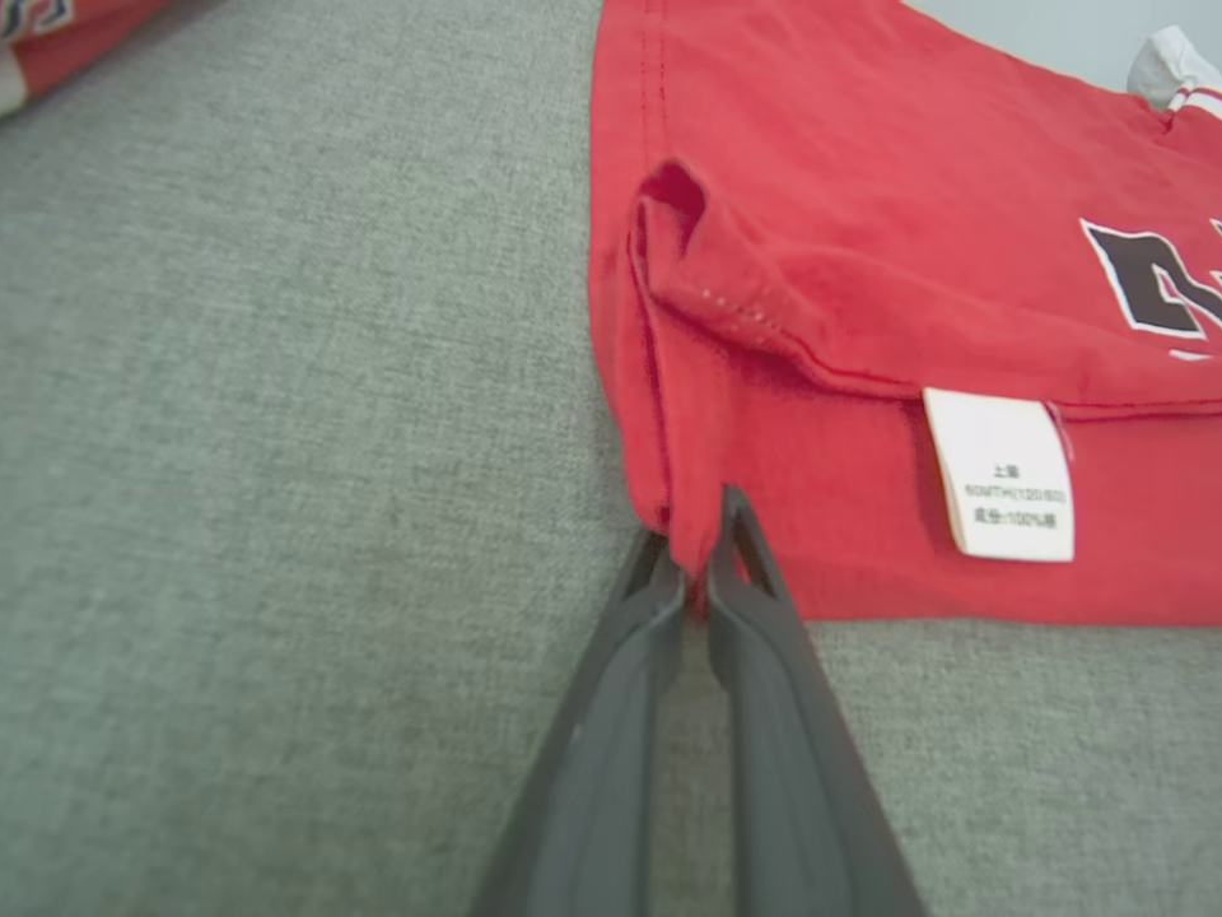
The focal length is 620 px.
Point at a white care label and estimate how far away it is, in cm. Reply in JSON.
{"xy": [998, 441], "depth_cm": 11.2}
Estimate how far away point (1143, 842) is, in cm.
9.6
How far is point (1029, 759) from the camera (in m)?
0.096
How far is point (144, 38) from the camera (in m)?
0.117
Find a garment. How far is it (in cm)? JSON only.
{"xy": [901, 214], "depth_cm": 15.1}
